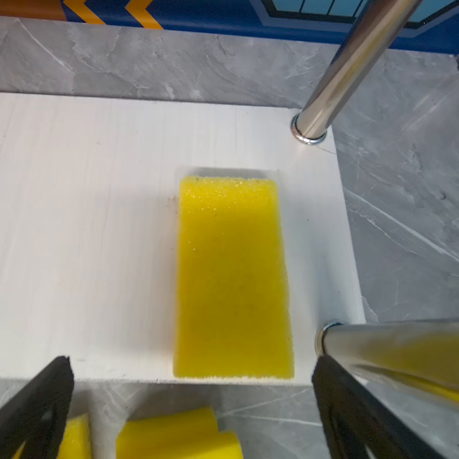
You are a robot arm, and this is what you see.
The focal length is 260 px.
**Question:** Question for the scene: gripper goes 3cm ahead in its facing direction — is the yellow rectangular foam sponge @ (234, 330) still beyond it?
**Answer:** Yes

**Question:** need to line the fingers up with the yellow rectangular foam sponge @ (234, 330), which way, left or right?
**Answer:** Right

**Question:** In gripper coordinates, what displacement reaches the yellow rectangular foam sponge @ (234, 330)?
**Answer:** 2.3cm to the right, then 2.9cm down, then 4.2cm forward

